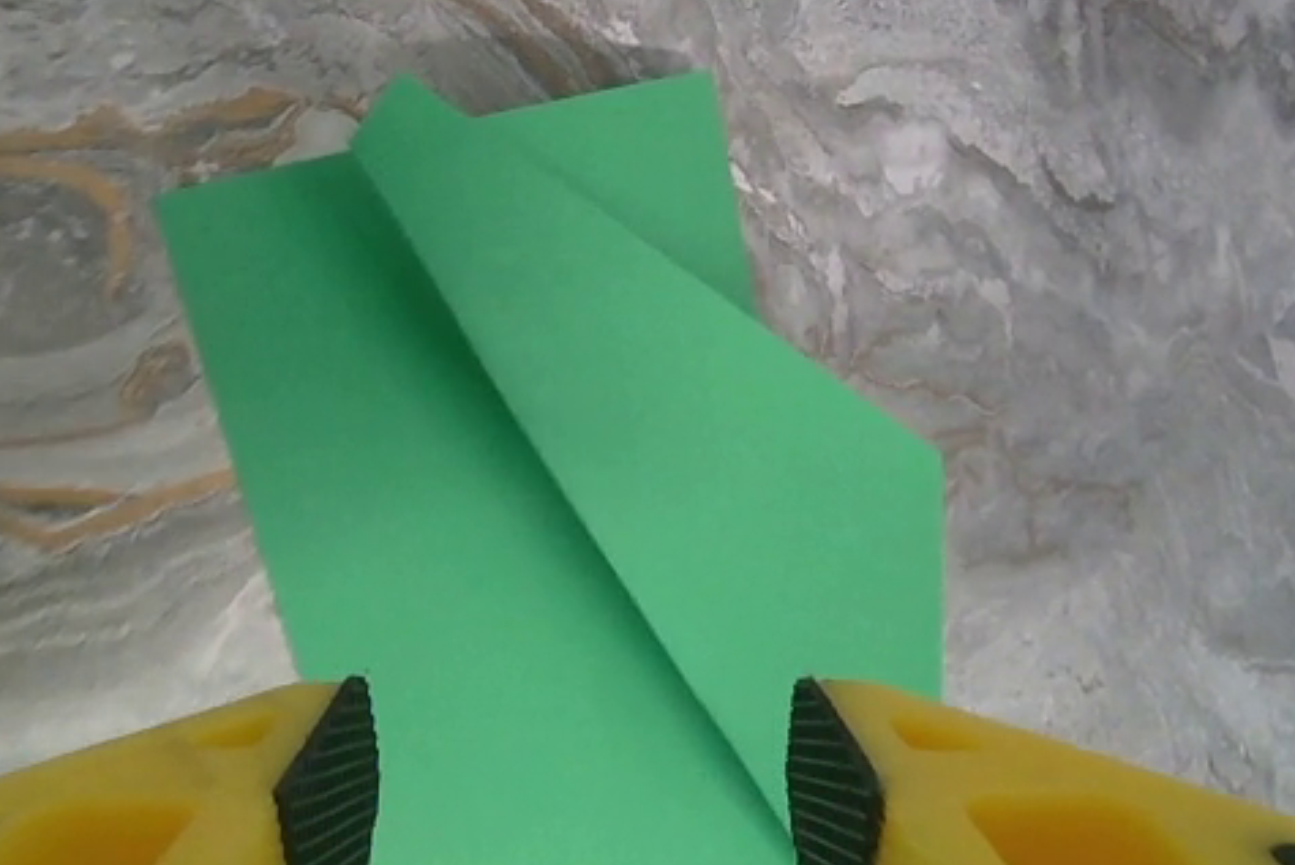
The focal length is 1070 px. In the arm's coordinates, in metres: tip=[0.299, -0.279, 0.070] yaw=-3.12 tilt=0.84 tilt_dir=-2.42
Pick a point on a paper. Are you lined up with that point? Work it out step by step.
Paper: pixel (557, 497)
Spot straight below the gripper: (299, 634)
Error right in the image ~ 0.040 m
Error up in the image ~ 0.015 m
Image right, in the arm's axes = (cos(yaw), sin(yaw)) = (cos(-3.12), sin(-3.12)) = (-1.000, -0.022)
Image up, in the arm's axes = (-sin(yaw), cos(yaw)) = (0.022, -1.000)
Move = error right * image right + error up * image up = 0.040 * (-1.000, -0.022) + 0.015 * (0.022, -1.000) = (-0.040, -0.016) m
New position = tip + move = (0.299, -0.279) + (-0.040, -0.016) = (0.259, -0.295) m
Length of the move = sqrt((-0.040)**2 + (-0.016)**2) = 0.043 m
Lined up (within 0.02 m)? 0.043 >= 0.02, so no
